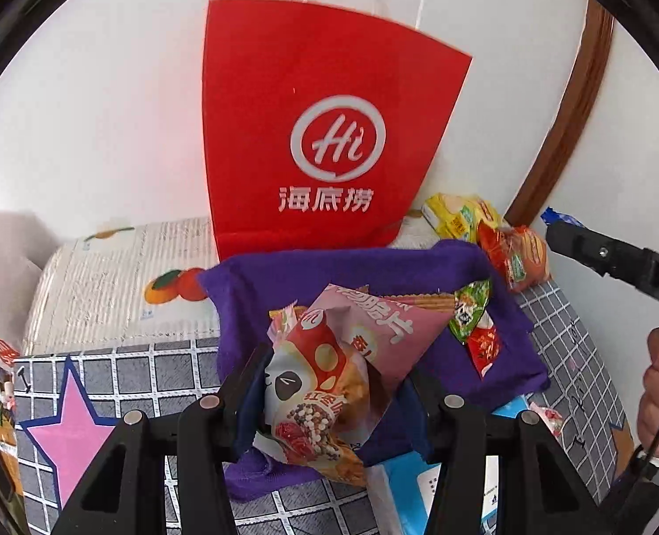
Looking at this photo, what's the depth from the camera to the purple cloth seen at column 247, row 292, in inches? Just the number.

9.8

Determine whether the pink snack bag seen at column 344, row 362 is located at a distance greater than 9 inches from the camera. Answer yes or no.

no

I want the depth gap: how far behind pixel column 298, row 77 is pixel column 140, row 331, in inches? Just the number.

2.2

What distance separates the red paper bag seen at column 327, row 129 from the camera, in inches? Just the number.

8.0

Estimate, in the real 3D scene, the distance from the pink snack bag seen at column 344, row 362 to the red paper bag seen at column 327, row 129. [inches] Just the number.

7.3

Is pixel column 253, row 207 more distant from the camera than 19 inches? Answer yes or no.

no

